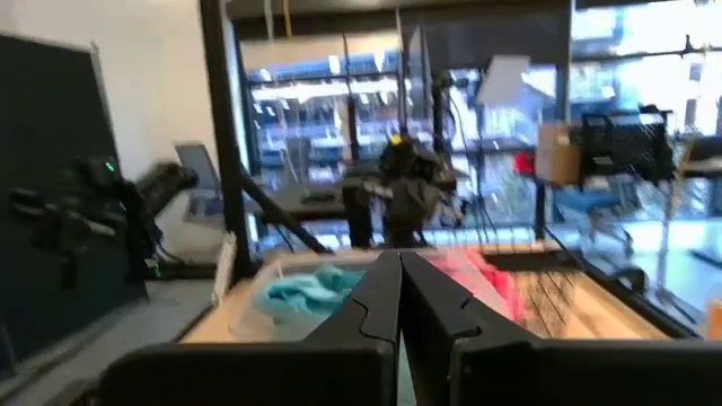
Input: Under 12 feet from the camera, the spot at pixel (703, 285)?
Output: Yes
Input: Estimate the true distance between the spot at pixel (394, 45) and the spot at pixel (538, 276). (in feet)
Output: About 10.6 feet
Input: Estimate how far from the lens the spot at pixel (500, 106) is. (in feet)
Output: About 11.6 feet
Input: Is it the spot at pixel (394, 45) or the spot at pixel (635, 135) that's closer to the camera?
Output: The spot at pixel (635, 135)
